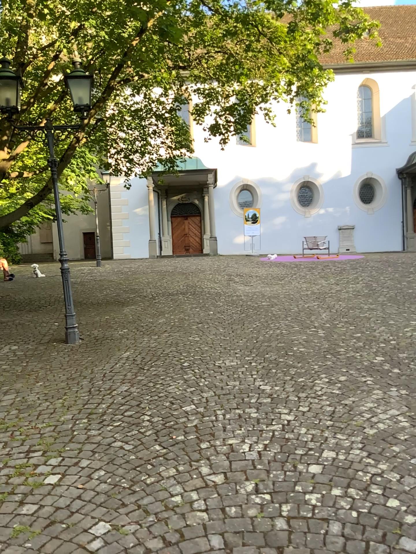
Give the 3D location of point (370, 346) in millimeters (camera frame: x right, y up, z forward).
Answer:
(1646, -760, 4641)

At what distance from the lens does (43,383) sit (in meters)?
4.34

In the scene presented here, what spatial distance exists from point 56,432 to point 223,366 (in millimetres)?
1702

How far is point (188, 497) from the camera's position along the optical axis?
224 cm

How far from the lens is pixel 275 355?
4633 mm

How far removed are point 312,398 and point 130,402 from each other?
1.39m

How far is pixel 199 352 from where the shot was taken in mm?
4871

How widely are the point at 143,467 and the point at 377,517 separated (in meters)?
1.24

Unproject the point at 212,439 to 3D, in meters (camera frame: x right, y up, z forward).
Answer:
(0.03, -1.04, 2.83)

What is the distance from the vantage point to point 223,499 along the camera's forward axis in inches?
86.9

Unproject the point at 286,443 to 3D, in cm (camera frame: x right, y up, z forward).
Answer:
(47, -102, 272)

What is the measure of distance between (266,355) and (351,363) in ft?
2.82

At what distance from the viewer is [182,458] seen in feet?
8.62

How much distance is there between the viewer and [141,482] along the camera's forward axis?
2.42m

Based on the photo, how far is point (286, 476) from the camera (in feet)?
7.76

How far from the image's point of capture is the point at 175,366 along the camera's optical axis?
14.7 feet
